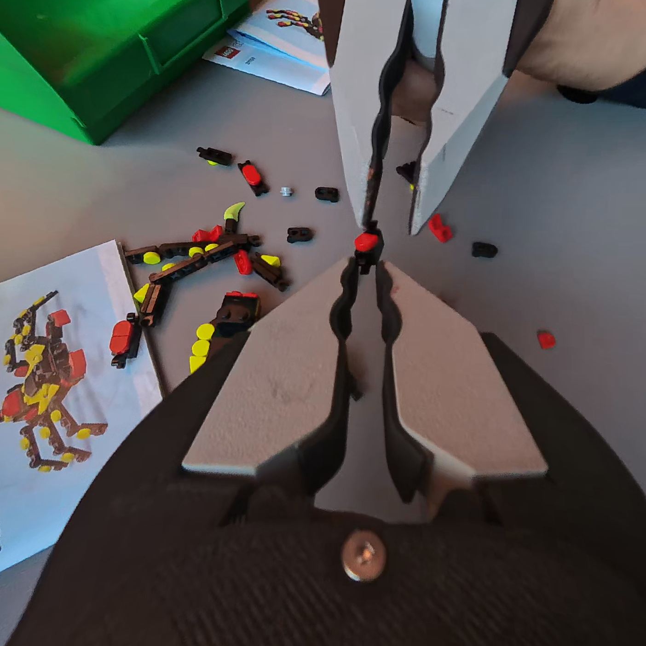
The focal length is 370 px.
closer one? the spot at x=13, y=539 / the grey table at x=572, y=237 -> the spot at x=13, y=539
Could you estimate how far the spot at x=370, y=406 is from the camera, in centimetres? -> 18.2 centimetres
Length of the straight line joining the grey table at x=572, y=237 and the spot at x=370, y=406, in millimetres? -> 170 millimetres
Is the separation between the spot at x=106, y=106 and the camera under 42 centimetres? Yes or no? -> yes
